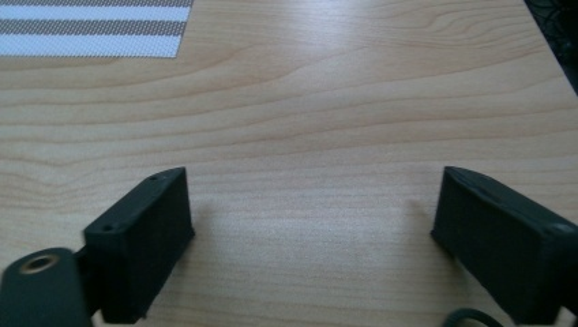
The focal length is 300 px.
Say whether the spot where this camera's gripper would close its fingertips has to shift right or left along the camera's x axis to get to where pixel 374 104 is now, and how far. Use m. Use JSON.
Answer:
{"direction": "right", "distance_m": 0.027}

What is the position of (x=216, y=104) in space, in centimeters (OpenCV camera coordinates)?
(-3.0, -2.5, 12.4)

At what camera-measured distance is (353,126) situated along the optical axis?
11.8 centimetres

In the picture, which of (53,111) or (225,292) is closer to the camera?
(225,292)

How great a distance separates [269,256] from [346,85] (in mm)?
79

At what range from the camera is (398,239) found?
9.7 cm

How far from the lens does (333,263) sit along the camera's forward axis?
0.308 ft

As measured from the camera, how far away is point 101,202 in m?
0.105

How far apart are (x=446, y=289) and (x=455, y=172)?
0.123 ft

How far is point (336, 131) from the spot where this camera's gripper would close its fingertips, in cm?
2.2

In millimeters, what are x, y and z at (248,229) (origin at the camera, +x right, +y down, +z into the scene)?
(-13, 22, 99)

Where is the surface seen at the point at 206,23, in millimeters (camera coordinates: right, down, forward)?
(-41, -70, 149)

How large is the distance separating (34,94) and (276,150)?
0.110m

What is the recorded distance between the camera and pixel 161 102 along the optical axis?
12.5cm

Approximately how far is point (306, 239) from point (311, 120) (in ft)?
0.157

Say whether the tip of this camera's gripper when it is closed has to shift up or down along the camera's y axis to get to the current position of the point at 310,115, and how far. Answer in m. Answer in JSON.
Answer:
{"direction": "up", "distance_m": 0.026}

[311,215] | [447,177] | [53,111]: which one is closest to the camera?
[447,177]

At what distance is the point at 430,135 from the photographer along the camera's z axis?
115mm

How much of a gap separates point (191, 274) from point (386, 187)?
0.072m

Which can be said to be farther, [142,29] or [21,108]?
[142,29]

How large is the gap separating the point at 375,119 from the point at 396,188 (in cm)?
3.1

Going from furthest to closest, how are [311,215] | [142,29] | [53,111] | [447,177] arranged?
[142,29] > [53,111] > [311,215] > [447,177]

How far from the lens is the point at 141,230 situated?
6.2 centimetres

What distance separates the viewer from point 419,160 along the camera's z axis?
0.110m

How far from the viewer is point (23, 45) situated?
0.470ft

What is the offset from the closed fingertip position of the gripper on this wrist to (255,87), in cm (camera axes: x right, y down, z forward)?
(-2.3, -3.9, 1.6)

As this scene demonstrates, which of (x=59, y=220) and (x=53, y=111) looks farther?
(x=53, y=111)
